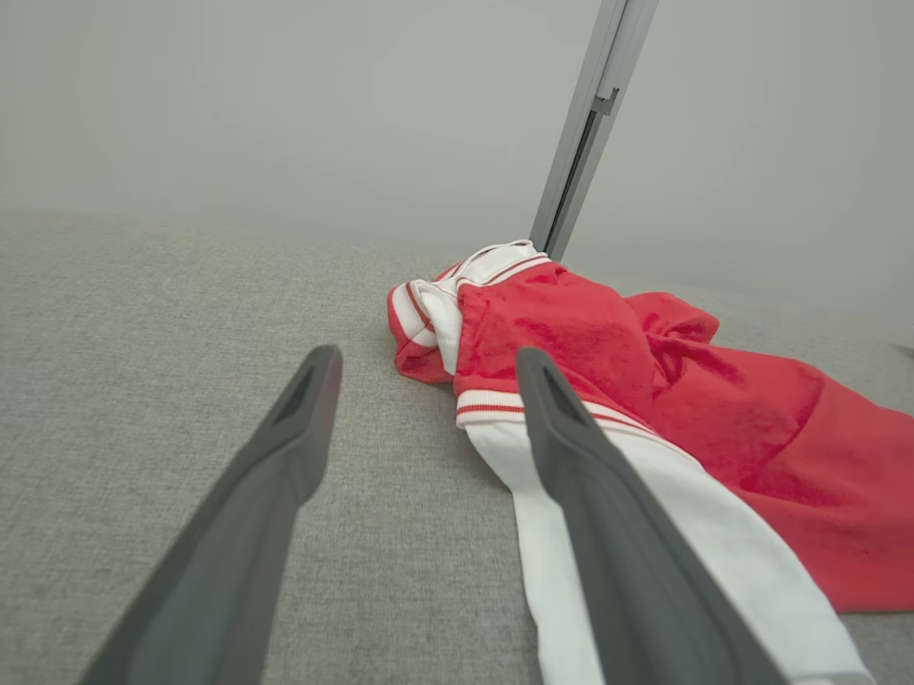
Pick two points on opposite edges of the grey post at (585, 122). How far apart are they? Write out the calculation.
Physical size ≈ 6.6 cm
Edges: (566, 116), (609, 131)
Apparent size = √((609 − 566)² + (131 − 116)²) = 46 px
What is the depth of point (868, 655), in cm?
17.2
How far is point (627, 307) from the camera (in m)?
0.24
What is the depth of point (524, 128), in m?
0.64
